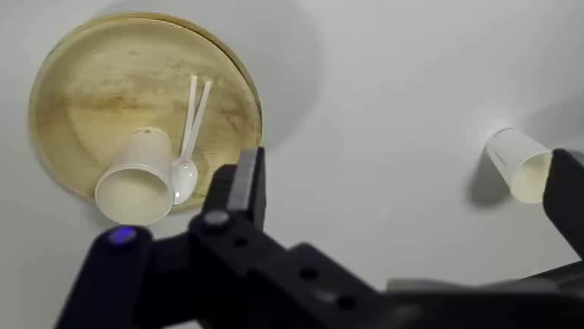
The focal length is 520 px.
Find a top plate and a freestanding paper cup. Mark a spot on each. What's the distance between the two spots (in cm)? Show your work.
Top plate: pixel (118, 68), depth: about 56.2 cm
Freestanding paper cup: pixel (518, 155), depth: about 66.3 cm
Gap across the image: about 48.8 cm
Depth gap = 66.3 - 56.2 = 10.1 cm
Straight-line distance = sqrt(gap across the image^2 + depth gap^2) = sqrt(48.8^2 + 10.1^2) = 49.8 cm
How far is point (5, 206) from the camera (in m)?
0.645
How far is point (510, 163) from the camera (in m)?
0.666
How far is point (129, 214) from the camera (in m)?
0.553
